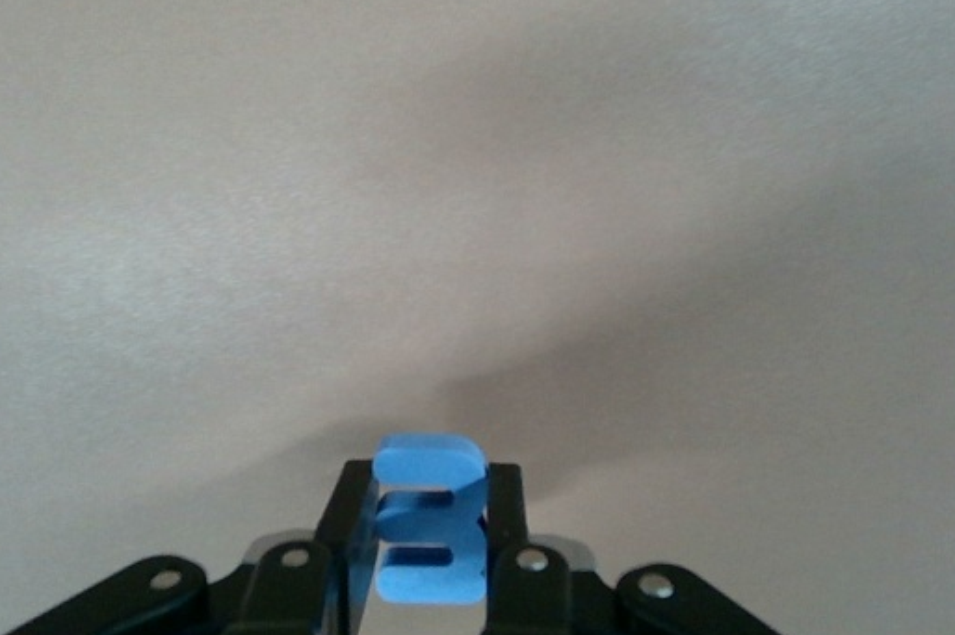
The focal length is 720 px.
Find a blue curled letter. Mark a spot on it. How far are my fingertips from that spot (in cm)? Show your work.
Where the fingertips would meet: at (430, 525), depth ≈ 16.4 cm
Blue curled letter: at (430, 522), depth ≈ 14.5 cm
Ahead = object depth − fingertip depth = 14.5 − 16.4 = -1.9 cm
Right of the fingertips ≈ 0.1 cm
Down from the fingertips ≈ -0.8 cm
Distance = √(ahead² + right² + down²) = √((-1.9)² + 0.1² + (-0.8)²) = 2.1 cm
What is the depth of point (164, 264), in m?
0.19
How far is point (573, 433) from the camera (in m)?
0.19
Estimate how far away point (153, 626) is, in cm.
10.2
